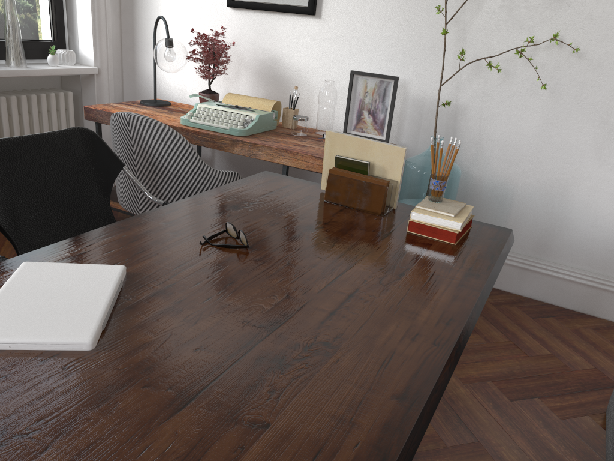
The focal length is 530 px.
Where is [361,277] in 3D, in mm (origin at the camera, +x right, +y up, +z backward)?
(140, -90, -1353)

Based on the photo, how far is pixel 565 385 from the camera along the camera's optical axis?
2302 millimetres

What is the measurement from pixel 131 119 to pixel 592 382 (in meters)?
2.35

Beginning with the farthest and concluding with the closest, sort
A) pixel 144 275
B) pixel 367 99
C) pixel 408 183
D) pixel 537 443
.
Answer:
pixel 367 99, pixel 408 183, pixel 537 443, pixel 144 275

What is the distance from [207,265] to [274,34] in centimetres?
246

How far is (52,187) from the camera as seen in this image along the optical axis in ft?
6.51

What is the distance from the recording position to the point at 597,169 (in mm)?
2750

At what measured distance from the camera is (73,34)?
12.6 feet

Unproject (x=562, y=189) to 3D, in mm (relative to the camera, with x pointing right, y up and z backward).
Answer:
(1374, 280, -2856)

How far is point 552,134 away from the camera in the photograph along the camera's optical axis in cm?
280

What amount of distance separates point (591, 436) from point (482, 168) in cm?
153

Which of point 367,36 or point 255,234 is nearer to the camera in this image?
point 255,234

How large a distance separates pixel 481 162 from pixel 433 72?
574mm

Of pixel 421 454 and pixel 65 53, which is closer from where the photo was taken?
pixel 421 454

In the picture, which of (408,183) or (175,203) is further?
(408,183)

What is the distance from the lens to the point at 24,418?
2.59ft

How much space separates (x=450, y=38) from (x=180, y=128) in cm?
156

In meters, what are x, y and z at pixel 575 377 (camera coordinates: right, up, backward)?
(1.20, -0.60, -2.36)

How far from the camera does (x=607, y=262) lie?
2.86 m

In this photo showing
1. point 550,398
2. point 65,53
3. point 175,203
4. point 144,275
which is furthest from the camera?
point 65,53

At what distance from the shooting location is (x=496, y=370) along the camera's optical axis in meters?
2.35

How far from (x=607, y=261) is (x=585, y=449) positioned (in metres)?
1.28

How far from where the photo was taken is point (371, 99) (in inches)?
118
